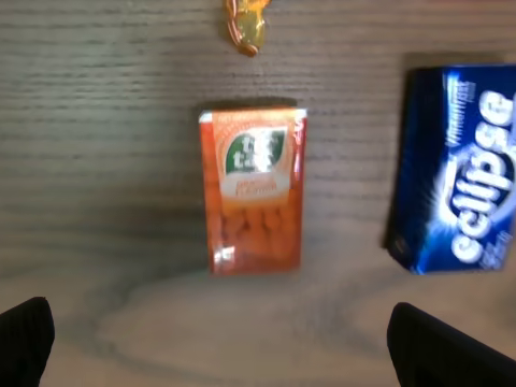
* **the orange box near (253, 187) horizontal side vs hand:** right
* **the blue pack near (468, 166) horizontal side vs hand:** right
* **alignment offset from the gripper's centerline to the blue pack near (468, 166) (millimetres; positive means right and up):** (+84, +31)
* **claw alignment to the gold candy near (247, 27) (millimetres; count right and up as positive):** (+8, +73)
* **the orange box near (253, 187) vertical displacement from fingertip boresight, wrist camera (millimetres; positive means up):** +22
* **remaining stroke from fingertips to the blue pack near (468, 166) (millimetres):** 45
